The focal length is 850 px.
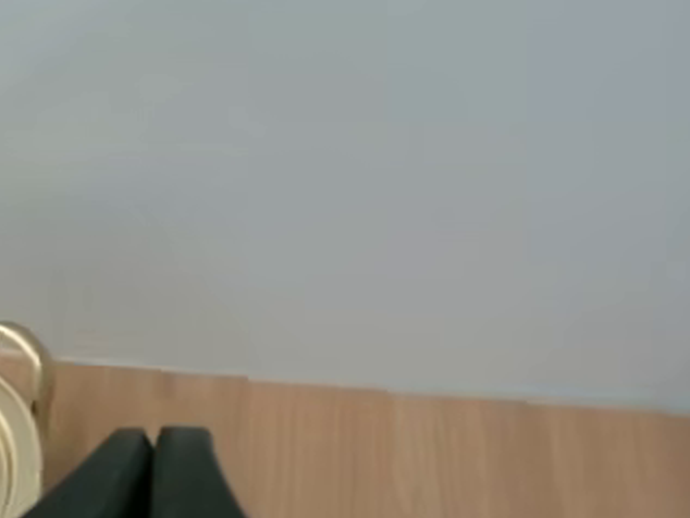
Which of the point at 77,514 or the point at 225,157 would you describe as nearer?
the point at 77,514

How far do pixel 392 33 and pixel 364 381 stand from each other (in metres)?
0.219

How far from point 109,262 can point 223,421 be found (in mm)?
110

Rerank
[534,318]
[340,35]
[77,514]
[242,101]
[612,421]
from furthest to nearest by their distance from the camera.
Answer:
[612,421], [534,318], [242,101], [340,35], [77,514]

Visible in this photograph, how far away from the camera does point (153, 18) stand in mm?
347

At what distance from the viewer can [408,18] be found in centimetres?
34.3

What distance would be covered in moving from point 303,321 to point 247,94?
14.2 cm

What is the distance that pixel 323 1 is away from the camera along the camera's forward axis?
33.9 cm

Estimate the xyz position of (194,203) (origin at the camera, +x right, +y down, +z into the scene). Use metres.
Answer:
(-0.075, -0.028, 0.412)

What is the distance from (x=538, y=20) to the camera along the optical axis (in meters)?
0.341

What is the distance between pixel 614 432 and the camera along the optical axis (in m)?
0.479

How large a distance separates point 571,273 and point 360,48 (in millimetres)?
160

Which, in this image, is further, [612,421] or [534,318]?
[612,421]

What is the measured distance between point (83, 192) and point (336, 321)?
0.493 ft

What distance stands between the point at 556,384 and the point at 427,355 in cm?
7.4

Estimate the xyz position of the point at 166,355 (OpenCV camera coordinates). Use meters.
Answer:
(-0.105, 0.057, 0.489)

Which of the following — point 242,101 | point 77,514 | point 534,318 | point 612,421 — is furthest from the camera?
point 612,421

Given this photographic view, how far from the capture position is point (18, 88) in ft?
1.220

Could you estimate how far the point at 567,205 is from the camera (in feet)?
1.317

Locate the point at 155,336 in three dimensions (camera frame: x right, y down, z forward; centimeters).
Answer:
(-10.9, 4.4, 47.8)

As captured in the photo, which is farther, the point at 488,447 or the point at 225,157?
the point at 488,447

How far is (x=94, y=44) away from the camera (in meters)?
0.356

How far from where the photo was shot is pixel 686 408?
0.489m
